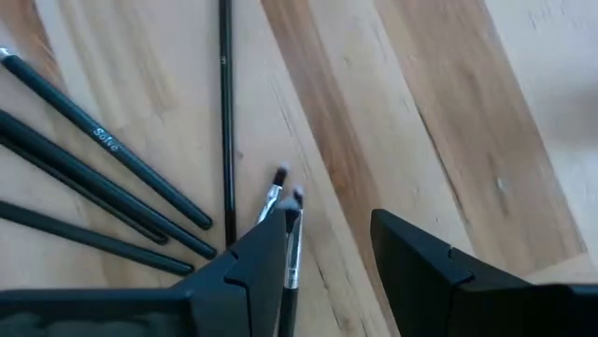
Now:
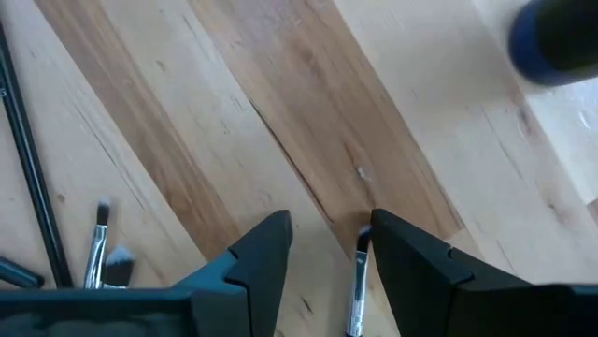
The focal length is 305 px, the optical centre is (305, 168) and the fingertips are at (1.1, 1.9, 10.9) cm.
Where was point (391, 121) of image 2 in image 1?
[530, 145]
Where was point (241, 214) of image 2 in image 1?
[390, 201]
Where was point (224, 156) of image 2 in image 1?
[385, 146]
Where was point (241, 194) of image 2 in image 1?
[393, 181]
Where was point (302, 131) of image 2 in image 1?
[455, 139]
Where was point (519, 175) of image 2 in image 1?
out of view
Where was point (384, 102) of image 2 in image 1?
[529, 126]
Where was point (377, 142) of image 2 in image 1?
[515, 161]
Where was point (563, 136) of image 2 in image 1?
out of view
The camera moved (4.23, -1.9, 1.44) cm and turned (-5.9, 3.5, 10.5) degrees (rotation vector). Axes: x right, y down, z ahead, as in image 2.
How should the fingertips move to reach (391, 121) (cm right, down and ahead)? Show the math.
Same point in image 1: (530, 145)
Lens distortion: small
With the camera's turn undone = (530, 145) rotated by (5.9, -3.5, -10.5) degrees = (496, 76)
Shift in x = 496 − 391 = 105 px
Pixels from centre = 496 − 305 = 191 px
Depth = (focal length × move right − pixels from centre × move ahead) / shift = (305 × 4.23 − 191 × 1.44) / 105 = (1290.15 − 275.04) / 105 = 1015.11 / 105 = 9.7 cm
Right of the camera = (x − centre x) × depth / focal length = (391 − 305) × 9.7 / 305 = 2.7 cm
Down from the camera = (y − centre y) × depth / focal length = (121 − 168) × 9.7 / 305 = -1.5 cm
Offset = (right, down, depth) − fingertips = (2.7, -1.5, 9.7) − (1.1, 1.9, 10.9) = (1.6, -3.4, -1.2) cm
Between the fingers? no
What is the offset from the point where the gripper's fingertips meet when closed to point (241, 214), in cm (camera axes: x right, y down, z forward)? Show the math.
Same point in image 1: (390, 201)
Lens distortion: small
With the camera's turn undone = (390, 201) rotated by (5.9, -3.5, -10.5) degrees = (372, 155)
Shift in x = 372 − 241 = 131 px
Pixels from centre = 372 − 305 = 67 px
Depth = (focal length × move right − pixels from centre × move ahead) / shift = (305 × 4.23 − 67 × 1.44) / 131 = (1290.15 − 96.48) / 131 = 1193.67 / 131 = 9.1 cm
Right of the camera = (x − centre x) × depth / focal length = (241 − 305) × 9.1 / 305 = -1.9 cm
Down from the camera = (y − centre y) × depth / focal length = (214 − 168) × 9.1 / 305 = 1.4 cm
Offset = (right, down, depth) − fingertips = (-1.9, 1.4, 9.1) − (1.1, 1.9, 10.9) = (-3.0, -0.5, -1.8) cm
Between the fingers? maybe
